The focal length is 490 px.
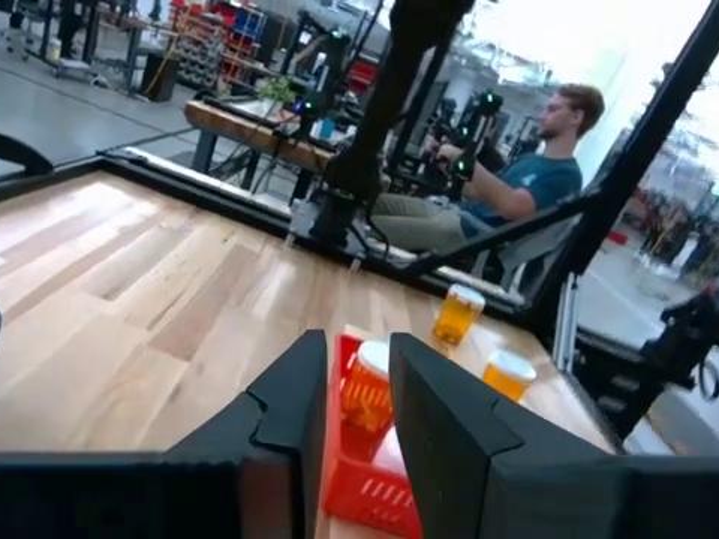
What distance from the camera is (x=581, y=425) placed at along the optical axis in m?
0.58

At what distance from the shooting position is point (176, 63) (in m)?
4.65

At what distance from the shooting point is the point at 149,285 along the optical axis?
47.0 cm

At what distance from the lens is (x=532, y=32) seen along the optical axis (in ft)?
11.34

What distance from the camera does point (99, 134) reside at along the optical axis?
3.71m

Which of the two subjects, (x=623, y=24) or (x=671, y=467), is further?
(x=623, y=24)

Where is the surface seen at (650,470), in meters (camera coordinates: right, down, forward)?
(0.024, 0.017, 0.042)

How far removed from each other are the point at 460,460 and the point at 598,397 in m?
0.88

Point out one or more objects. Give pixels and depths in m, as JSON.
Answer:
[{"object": "basket", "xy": [361, 464], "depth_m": 0.293}]

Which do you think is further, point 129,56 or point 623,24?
point 129,56

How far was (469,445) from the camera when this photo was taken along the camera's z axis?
7.3 cm

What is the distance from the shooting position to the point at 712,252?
10.489 feet

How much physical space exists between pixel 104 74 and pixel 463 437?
5.62m

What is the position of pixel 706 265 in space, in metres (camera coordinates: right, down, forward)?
(2.193, -0.023, 3.246)

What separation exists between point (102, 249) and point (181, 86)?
5.10 meters

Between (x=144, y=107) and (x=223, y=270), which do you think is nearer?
(x=223, y=270)

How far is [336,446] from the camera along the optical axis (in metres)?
0.30

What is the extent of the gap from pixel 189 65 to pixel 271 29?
134.3 centimetres
